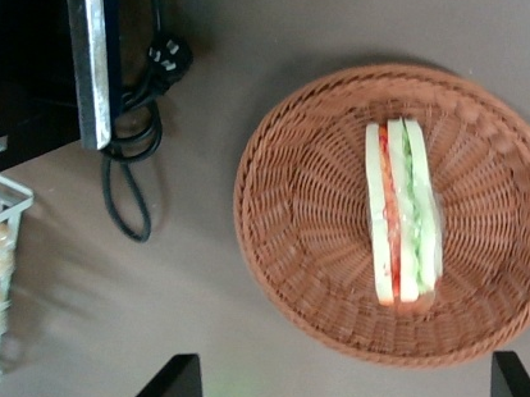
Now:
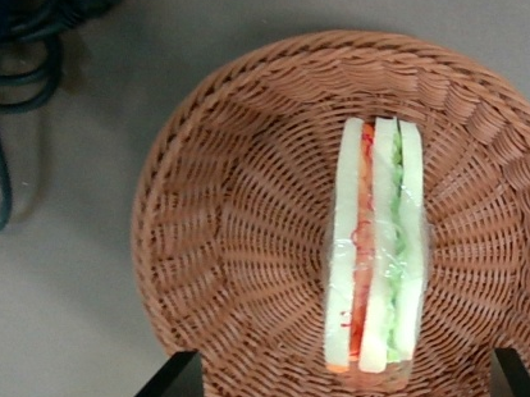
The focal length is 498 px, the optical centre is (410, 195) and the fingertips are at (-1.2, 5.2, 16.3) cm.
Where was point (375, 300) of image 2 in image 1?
[405, 254]
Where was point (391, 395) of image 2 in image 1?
[438, 315]
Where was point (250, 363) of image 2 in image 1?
[333, 307]
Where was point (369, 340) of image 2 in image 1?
[404, 280]
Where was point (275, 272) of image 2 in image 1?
[339, 240]
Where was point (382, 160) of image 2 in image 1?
[396, 153]
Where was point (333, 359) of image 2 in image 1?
[382, 297]
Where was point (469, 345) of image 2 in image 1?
[489, 271]
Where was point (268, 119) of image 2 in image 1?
[311, 133]
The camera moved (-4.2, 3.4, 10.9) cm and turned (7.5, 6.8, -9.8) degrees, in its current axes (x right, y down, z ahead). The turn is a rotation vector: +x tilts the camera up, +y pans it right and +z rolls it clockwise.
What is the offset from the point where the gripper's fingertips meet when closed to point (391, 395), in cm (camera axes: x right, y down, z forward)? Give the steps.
Match in image 1: (438, 315)
Lens distortion: small
Without the rotation = (438, 315) rotated by (-7.5, -6.8, 9.8) degrees = (351, 385)
Shift in x = 351 - 391 = -40 px
Pixels from centre = 351 - 410 = -59 px
Depth = (focal length × move right - pixels from centre × move ahead) / shift = (498 × (-4.2) - (-59) × 10.9) / (-40) = (-2091.6 - (-643.1)) / (-40) = -1448.5 / (-40) = 36.2 cm
Right of the camera = (x - centre x) × depth / focal length = (391 - 410) × 36.2 / 498 = -1.4 cm
Down from the camera = (y - centre y) × depth / focal length = (395 - 195) × 36.2 / 498 = 14.5 cm
Offset = (right, down, depth) - fingertips = (-1.4, 14.5, 36.2) - (-1.2, 5.2, 16.3) = (-0.2, 9.3, 19.9) cm
Between the fingers? no
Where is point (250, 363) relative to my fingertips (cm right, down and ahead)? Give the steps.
Match in image 1: (333, 307)
Lens distortion: small
Without the rotation = (333, 307) rotated by (-7.5, -6.8, 9.8) degrees = (242, 361)
Shift in x = 242 - 250 = -8 px, too small to triangulate
Estimated depth ≈ 36.6 cm
Right of the camera ≈ -11.9 cm
Down from the camera ≈ 12.4 cm
Offset = (right, down, depth) - fingertips = (-11.9, 12.4, 36.6) - (-1.2, 5.2, 16.3) = (-10.7, 7.2, 20.3) cm
Between the fingers? no
